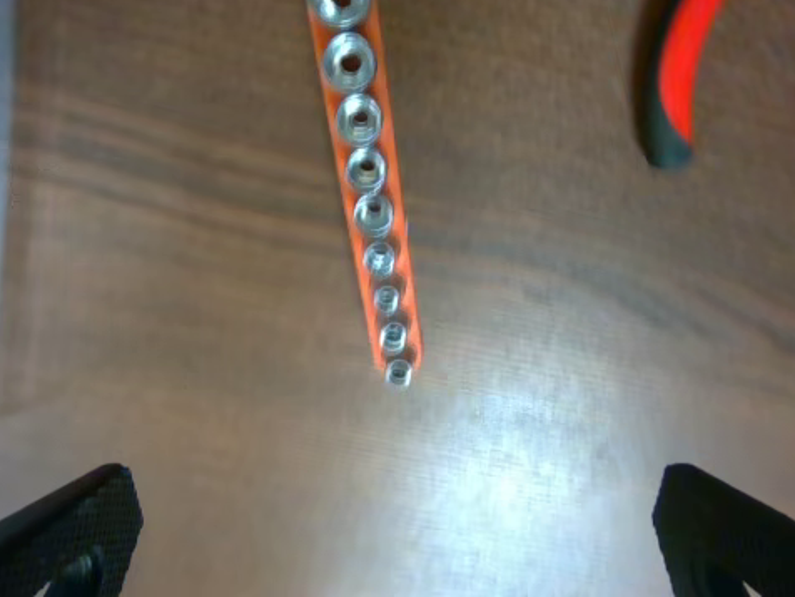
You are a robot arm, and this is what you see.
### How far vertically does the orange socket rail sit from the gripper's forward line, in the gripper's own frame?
0.030m up

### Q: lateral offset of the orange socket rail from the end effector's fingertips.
0.007m left

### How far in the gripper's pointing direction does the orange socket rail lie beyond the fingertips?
Around 0.078m

